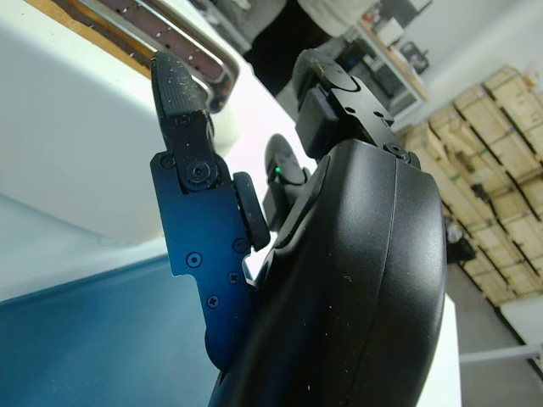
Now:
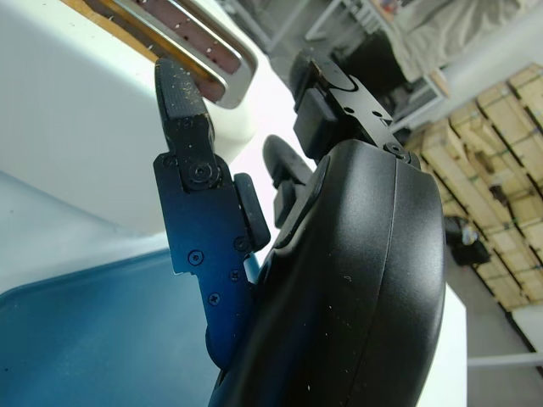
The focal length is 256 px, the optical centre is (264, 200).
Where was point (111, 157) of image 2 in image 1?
[94, 165]
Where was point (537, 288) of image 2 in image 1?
[523, 282]
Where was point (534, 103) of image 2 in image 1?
[509, 103]
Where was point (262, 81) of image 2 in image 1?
[245, 87]
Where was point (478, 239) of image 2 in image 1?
[463, 237]
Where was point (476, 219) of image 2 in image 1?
[460, 217]
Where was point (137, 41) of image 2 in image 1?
[118, 48]
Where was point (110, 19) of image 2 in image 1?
[91, 27]
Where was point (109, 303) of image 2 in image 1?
[95, 316]
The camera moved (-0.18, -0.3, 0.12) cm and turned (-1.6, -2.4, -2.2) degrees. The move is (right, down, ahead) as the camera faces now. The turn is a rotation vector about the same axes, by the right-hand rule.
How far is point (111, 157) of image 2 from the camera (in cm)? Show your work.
Match in image 1: (94, 165)
Lens distortion: small
With the camera's turn undone = (94, 165) rotated by (1.6, 2.4, 2.2) degrees = (110, 153)
Disparity in y = 153 - 157 = -4 px, too small to triangulate
Depth by eye ≈ 16.4 cm
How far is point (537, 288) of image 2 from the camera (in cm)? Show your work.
Match in image 1: (523, 282)
Lens distortion: too large to triangulate
Depth by eye ≈ 251.2 cm
